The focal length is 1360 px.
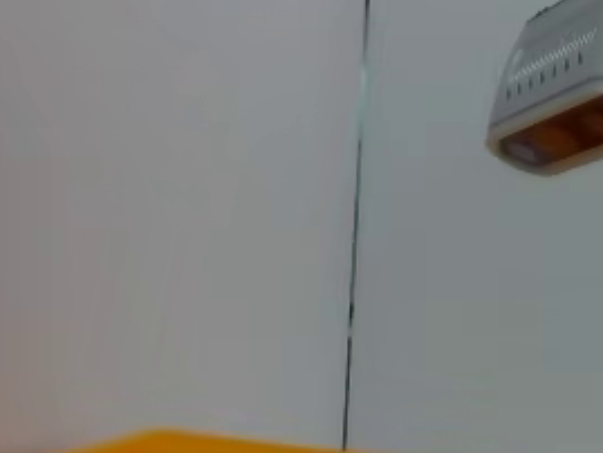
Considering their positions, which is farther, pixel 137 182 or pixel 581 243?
pixel 581 243

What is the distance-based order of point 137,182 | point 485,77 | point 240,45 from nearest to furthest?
point 137,182
point 240,45
point 485,77

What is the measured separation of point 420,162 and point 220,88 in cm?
19.6

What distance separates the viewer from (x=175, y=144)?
0.75m

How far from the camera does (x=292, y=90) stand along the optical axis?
86.3 centimetres

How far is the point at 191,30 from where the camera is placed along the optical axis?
0.76 m

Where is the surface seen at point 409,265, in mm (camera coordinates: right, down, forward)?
(74, 27, 935)

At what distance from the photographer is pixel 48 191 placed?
2.145 ft

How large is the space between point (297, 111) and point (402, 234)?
0.13 m

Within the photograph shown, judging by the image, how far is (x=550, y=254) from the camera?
0.89 m

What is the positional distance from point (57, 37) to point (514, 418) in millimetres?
415

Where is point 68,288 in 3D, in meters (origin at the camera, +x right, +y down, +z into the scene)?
(-0.114, 0.030, 0.671)

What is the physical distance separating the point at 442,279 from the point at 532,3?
18.9 centimetres

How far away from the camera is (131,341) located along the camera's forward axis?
0.72 meters

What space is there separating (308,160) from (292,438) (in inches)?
7.15

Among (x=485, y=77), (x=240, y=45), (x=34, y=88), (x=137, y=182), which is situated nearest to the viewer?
(x=34, y=88)

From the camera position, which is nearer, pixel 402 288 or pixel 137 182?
pixel 137 182

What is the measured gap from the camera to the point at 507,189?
90.7cm

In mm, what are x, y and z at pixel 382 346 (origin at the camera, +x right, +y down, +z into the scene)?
(56, 83, 943)

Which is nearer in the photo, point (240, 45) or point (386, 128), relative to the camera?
point (240, 45)

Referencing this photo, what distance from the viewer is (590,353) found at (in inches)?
34.64

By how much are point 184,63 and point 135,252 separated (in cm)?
11.0

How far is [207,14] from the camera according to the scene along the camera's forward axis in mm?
773
